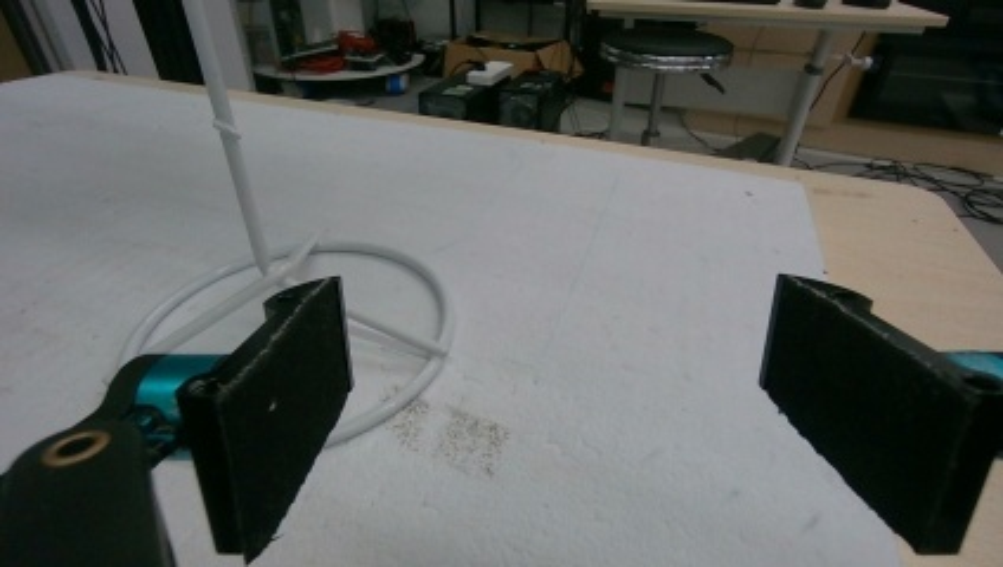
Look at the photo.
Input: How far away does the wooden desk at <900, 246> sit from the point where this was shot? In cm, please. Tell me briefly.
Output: Somewhere near 30.8 cm.
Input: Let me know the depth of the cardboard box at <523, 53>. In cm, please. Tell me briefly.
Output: About 238.4 cm.
